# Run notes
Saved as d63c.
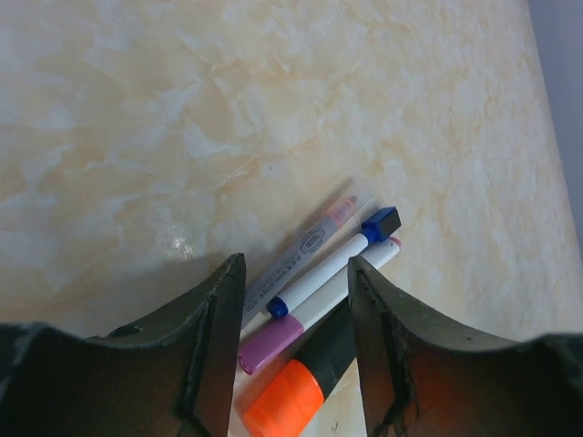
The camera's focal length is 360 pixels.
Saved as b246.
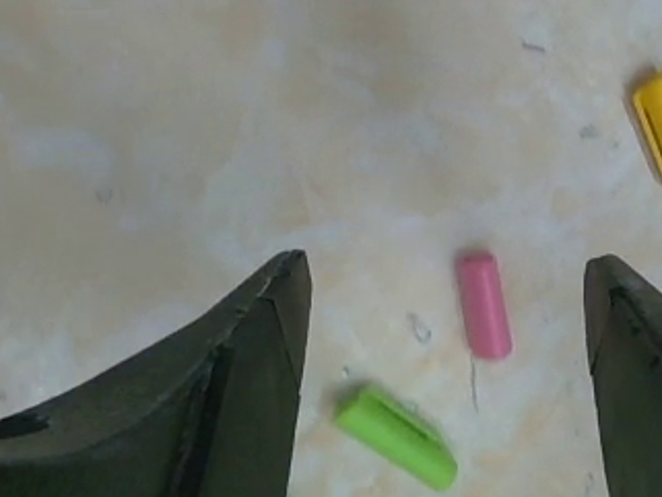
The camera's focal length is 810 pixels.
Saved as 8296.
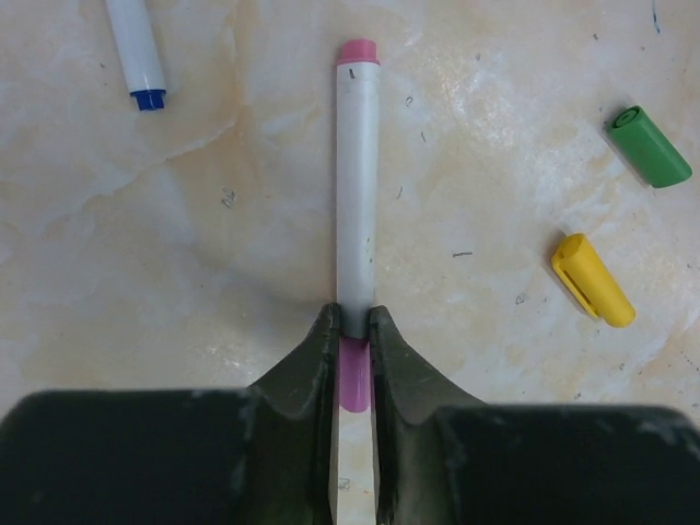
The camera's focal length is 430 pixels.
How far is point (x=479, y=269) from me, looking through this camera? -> 15.7 cm
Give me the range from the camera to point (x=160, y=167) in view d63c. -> 13.6 cm
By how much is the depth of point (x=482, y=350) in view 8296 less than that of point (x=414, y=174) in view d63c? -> 9.0 cm
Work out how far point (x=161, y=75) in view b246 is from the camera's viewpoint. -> 22.6 cm
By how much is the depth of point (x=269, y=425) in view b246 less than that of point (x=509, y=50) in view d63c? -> 29.5 cm
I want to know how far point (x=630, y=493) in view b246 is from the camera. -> 11.1 cm
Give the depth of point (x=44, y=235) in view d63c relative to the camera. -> 11.1 cm
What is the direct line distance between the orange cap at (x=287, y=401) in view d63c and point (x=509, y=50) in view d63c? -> 45.9 cm
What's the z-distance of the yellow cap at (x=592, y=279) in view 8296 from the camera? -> 15.4 cm
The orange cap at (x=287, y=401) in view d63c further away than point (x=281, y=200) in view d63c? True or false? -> False
